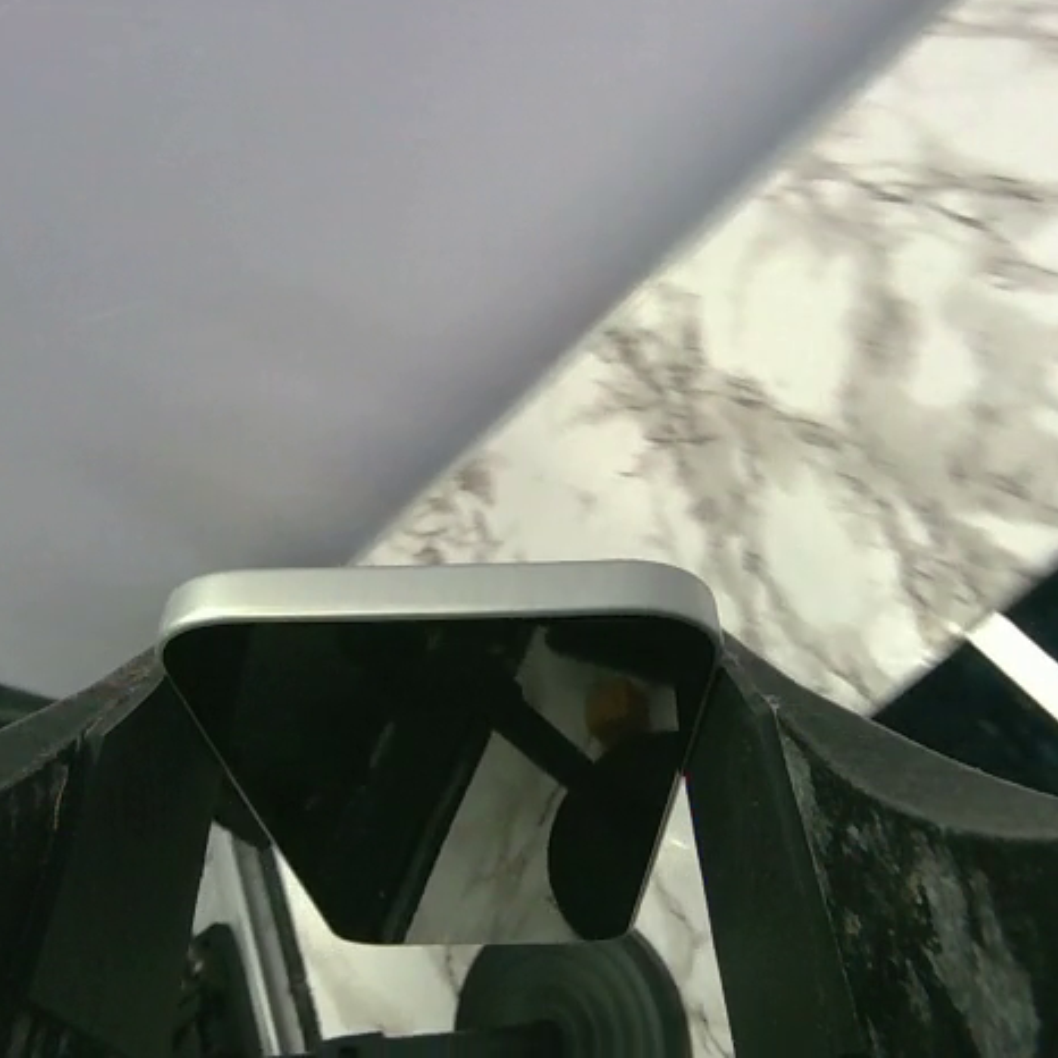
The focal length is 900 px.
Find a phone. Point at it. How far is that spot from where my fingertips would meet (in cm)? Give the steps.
Where the fingertips would meet: pixel (455, 636), depth ≈ 14.9 cm
Phone: pixel (452, 741), depth ≈ 12.8 cm
Forward = object depth − fingertip depth = 12.8 − 14.9 = -2.1 cm
Right of the fingertips ≈ 0.0 cm
Down from the fingertips ≈ 1.2 cm
Total distance = √(forward² + right² + down²) = √((-2.1)² + 0.0² + 1.2²) = 2.4 cm
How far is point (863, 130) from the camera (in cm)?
46.8
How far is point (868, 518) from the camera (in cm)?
39.0
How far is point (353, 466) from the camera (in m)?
0.582
